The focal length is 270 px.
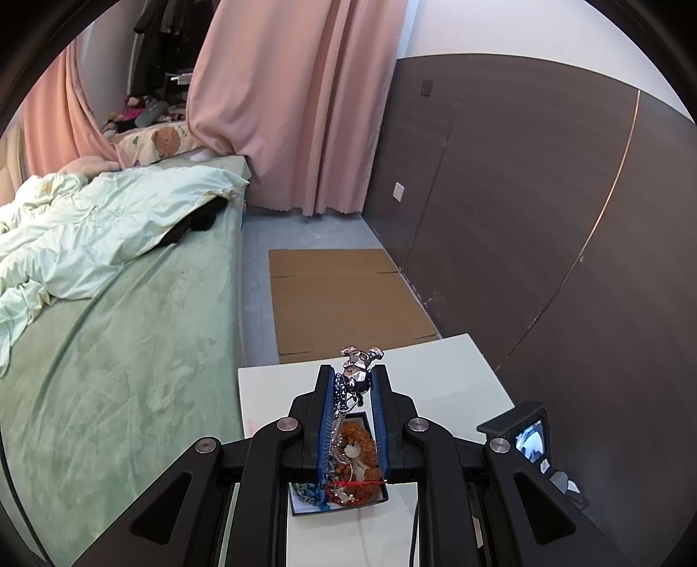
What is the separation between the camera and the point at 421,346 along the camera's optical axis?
1.587ft

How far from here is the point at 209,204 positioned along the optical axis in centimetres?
66.5

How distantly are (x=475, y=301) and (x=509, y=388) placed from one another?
0.356 meters

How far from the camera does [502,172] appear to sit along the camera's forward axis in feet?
2.414

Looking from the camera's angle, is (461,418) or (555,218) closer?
(461,418)

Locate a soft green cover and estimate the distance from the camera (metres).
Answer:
(131, 349), 0.347 metres

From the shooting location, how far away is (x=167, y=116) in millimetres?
1385

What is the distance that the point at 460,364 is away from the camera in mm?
463

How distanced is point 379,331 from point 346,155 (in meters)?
1.107

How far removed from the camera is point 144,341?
36.7 cm

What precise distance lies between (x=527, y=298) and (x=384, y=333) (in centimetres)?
59.6

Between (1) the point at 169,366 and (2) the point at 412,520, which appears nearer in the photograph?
(2) the point at 412,520

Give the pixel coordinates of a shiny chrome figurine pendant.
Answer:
(360, 365)

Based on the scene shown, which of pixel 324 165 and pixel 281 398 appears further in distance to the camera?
pixel 324 165

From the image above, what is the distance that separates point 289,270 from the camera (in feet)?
4.315

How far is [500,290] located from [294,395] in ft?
2.529

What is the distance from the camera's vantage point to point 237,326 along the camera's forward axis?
49.7 cm

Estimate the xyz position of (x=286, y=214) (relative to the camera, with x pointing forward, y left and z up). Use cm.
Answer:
(174.0, 43.9, 60.7)

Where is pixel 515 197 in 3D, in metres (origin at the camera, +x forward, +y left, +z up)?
(0.706, -0.541, 0.345)
